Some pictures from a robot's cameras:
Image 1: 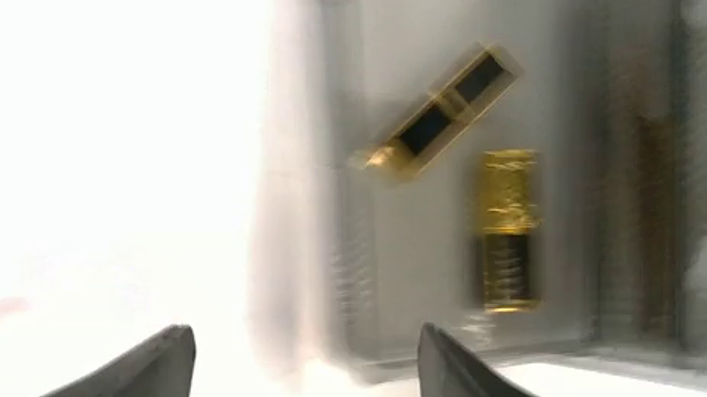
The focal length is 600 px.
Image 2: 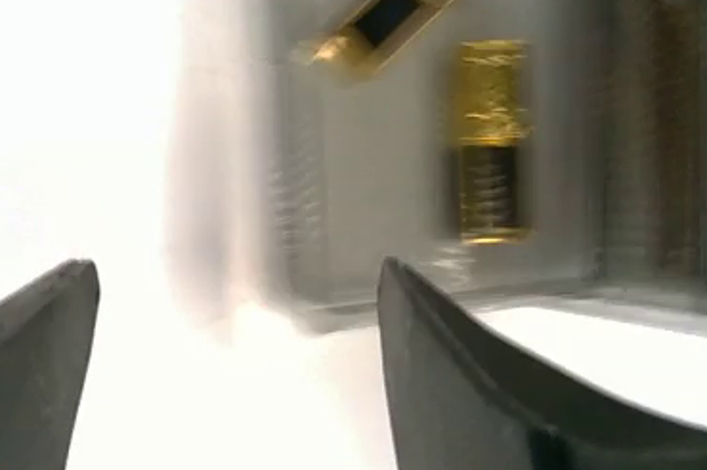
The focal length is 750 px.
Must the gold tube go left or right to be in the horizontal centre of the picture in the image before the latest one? left
